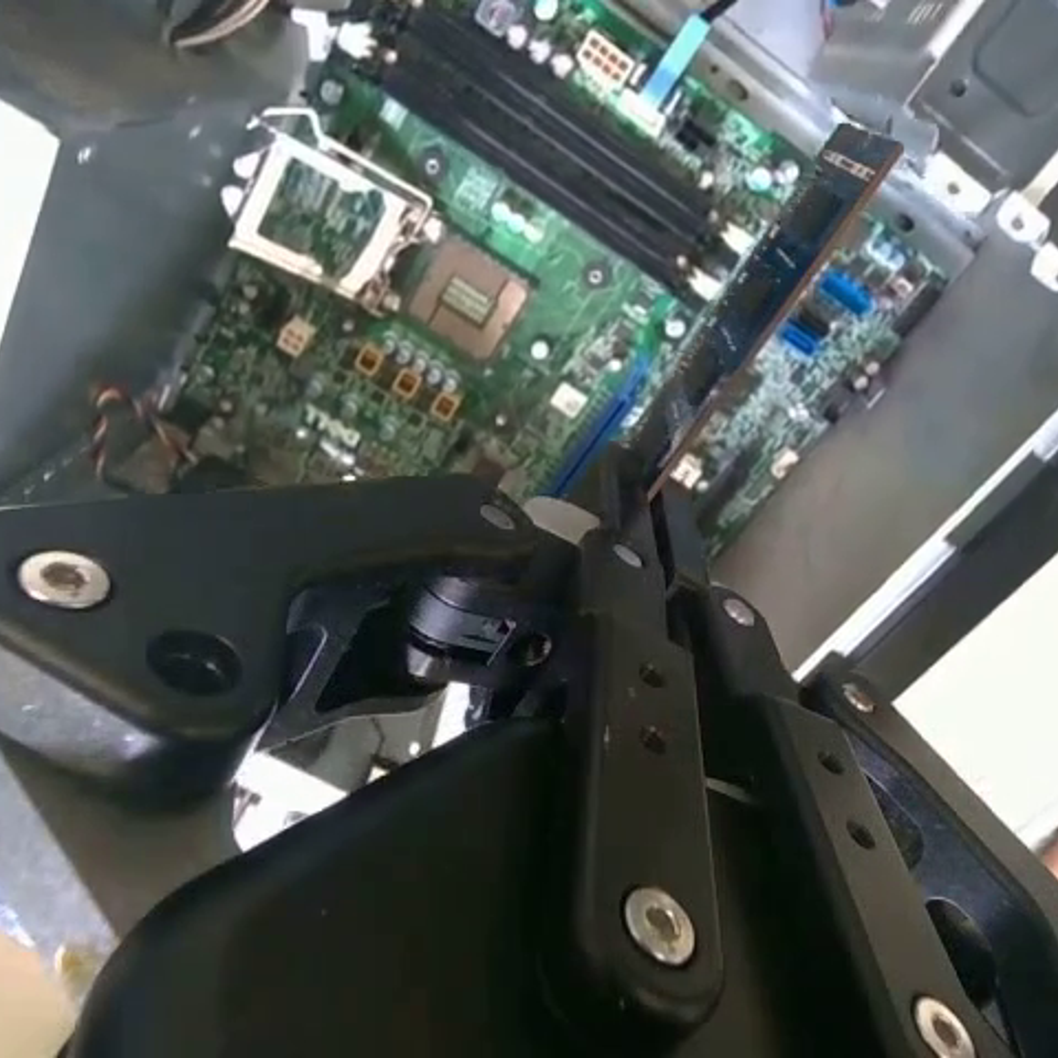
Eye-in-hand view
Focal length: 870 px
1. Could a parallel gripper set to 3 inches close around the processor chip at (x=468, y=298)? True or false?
true
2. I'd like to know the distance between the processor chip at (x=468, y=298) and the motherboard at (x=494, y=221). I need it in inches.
1.3 inches
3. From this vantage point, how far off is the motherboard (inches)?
13.6 inches
